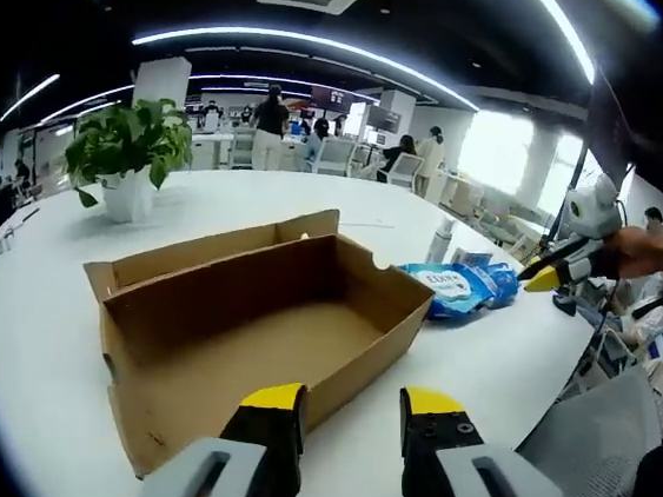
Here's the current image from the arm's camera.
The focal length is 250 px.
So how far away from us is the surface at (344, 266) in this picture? It's roughly 32.7 cm from the lens.
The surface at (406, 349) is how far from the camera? Its depth is about 26.9 cm.
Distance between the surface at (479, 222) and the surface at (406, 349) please It's about 296.6 cm.
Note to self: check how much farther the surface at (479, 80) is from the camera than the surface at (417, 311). 296.5 cm farther.
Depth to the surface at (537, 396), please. The depth is 21.1 cm.
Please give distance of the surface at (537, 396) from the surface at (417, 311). Approximately 25.7 cm.
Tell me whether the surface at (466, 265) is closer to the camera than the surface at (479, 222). Yes.
